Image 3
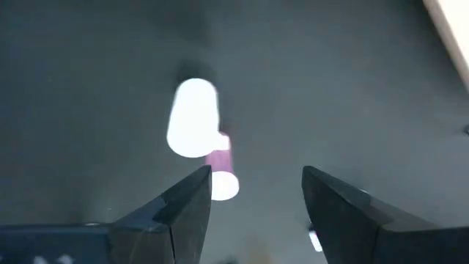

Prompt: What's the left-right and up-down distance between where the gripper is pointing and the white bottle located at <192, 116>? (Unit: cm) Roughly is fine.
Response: Translate 4 cm left and 1 cm up.

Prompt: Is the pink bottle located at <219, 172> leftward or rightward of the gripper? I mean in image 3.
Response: From what I can see, left.

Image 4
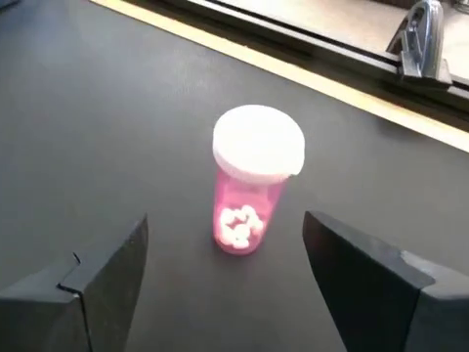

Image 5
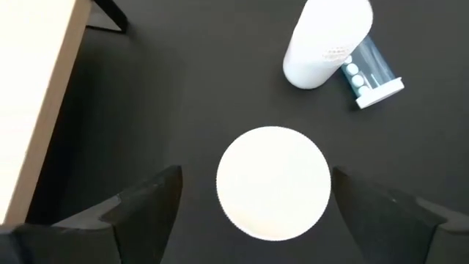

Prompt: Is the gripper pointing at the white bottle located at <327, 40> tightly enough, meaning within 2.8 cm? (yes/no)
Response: No.

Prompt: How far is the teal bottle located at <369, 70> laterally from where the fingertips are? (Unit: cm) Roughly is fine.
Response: My estimate is 7 cm right.

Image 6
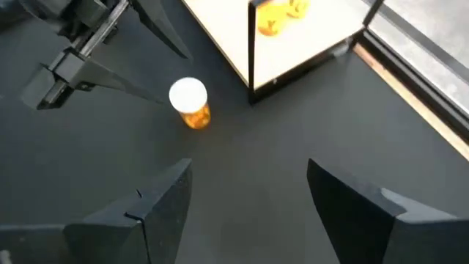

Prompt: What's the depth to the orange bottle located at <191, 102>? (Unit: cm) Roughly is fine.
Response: 29 cm, roughly.

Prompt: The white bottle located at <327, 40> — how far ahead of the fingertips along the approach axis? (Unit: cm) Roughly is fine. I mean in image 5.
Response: 2 cm.

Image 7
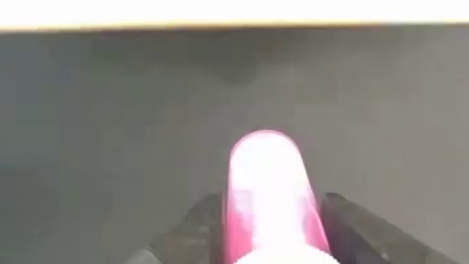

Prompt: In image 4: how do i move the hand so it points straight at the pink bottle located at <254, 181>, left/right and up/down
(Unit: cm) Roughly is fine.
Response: The move is 0 cm right and 2 cm up.

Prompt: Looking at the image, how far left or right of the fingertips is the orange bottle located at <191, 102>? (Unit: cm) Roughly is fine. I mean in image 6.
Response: Maybe 6 cm left.

